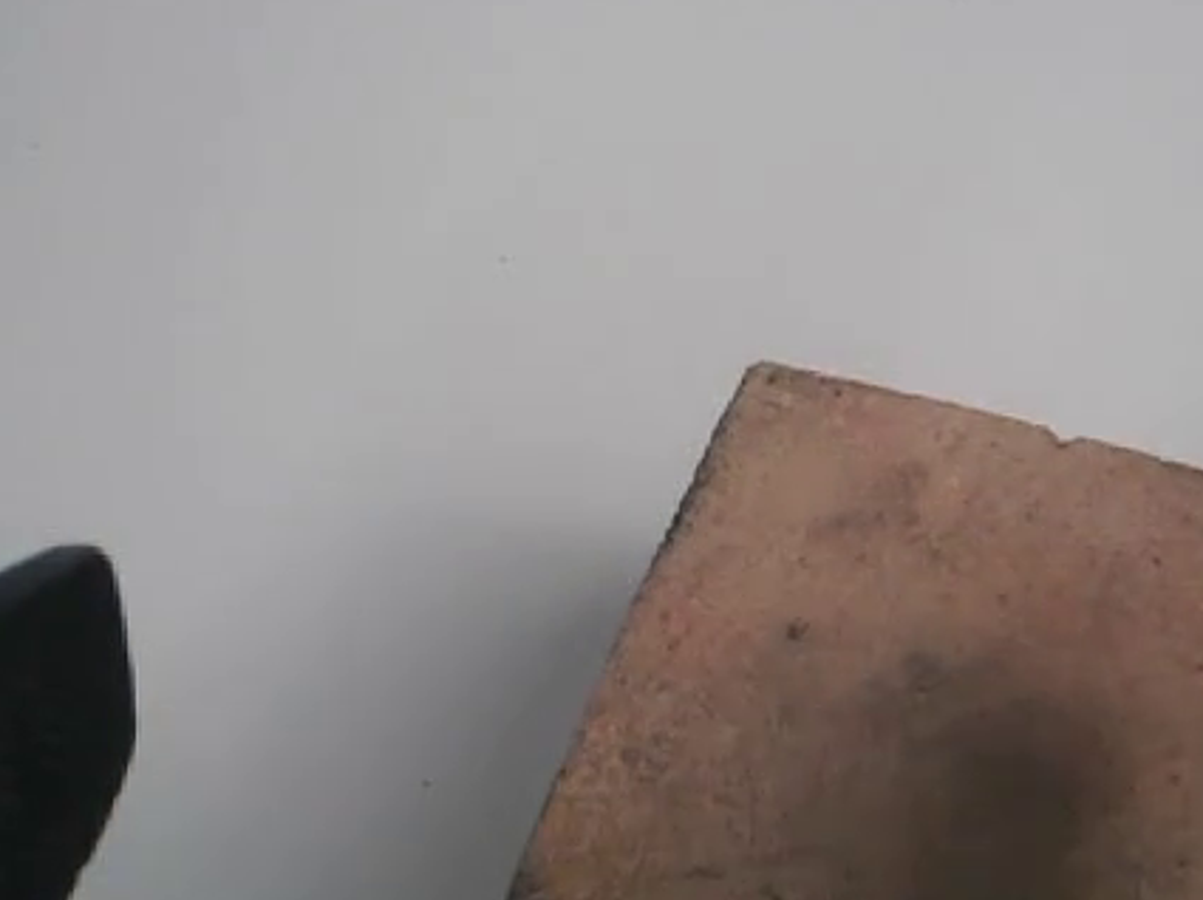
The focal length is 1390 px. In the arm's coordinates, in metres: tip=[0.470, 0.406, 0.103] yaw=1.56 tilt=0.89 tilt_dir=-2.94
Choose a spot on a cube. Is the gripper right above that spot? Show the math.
Cube: at (927, 759)
Going straight down, the gripper lands at: (744, 788)
Offset right in the picture ≈ 0.019 m
Offset up in the picture ≈ 0.002 m
Picture right, in the arm's axes = (cos(yaw), sin(yaw)) = (cos(1.56), sin(1.56)) = (0.011, 1.000)
Picture up, in the arm's axes = (-sin(yaw), cos(yaw)) = (-1.000, 0.011)
Move = offset right × picture right + offset up × picture up = 0.019 × (0.011, 1.000) + 0.002 × (-1.000, 0.011) = (-0.002, 0.019) m
Target = tip + move = (0.470, 0.406) + (-0.002, 0.019) = (0.468, 0.425) m
Distance to move = √((-0.002)² + 0.019²) = 0.019 m
Lined up (within 0.02 m)? 0.019 < 0.02, so yes
